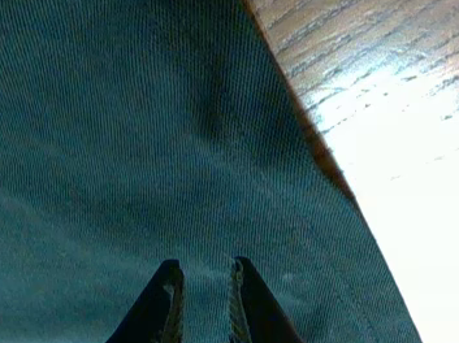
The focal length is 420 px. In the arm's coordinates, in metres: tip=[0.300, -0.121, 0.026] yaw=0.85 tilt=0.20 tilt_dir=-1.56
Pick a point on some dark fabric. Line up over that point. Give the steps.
Dark fabric: pixel (50, 138)
Where the gripper would land: (226, 187)
Offset right in the picture ≈ -0.054 m
Offset up in the picture ≈ 0.011 m
Picture right, in the arm's axes = (cos(yaw), sin(yaw)) = (cos(0.85), sin(0.85)) = (0.660, 0.751)
Picture up, in the arm's axes = (-sin(yaw), cos(yaw)) = (-0.751, 0.660)
Move = offset right · picture right + offset up · picture up = -0.054 · (0.660, 0.751) + 0.011 · (-0.751, 0.660) = (-0.044, -0.033) m
Target = tip + move = (0.300, -0.121) + (-0.044, -0.033) = (0.256, -0.154) m
Distance to move = √((-0.044)² + (-0.033)²) = 0.055 m
Lined up before the move (within 0.02 m)? 0.055 ≥ 0.02, so no
